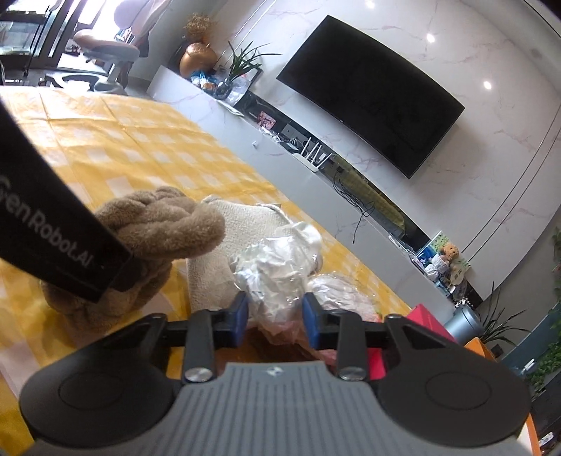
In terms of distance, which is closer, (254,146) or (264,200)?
(264,200)

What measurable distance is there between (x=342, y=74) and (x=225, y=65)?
103.6 cm

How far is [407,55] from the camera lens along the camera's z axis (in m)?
1.394

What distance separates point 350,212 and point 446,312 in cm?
98.0

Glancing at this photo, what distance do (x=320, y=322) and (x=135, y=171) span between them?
278 millimetres

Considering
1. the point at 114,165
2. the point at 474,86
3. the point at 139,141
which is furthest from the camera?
the point at 474,86

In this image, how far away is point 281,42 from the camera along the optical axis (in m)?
1.689

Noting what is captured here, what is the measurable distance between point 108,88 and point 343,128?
1657mm

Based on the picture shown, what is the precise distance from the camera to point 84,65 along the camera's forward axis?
149.7 cm

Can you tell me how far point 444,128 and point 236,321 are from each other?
184.3 centimetres

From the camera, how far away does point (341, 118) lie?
1.625m

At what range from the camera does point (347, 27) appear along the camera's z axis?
140.6 centimetres

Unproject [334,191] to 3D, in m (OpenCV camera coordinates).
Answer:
(0.352, -0.283, 1.598)

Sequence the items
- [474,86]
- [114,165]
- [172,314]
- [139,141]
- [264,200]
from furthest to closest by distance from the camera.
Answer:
1. [474,86]
2. [264,200]
3. [139,141]
4. [114,165]
5. [172,314]

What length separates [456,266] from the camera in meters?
1.561

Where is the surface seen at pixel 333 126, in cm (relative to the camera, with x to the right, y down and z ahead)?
(40.0, -79.2, 173.6)

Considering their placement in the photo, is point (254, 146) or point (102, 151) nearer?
point (102, 151)

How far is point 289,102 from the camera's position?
1811mm

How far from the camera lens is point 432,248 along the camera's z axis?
1.641m

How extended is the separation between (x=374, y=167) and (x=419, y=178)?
13.07 inches

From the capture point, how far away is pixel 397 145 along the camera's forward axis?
1.524 meters

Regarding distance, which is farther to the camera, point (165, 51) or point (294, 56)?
point (165, 51)

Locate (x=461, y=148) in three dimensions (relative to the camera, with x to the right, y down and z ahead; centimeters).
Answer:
(128.3, -61.3, 142.7)
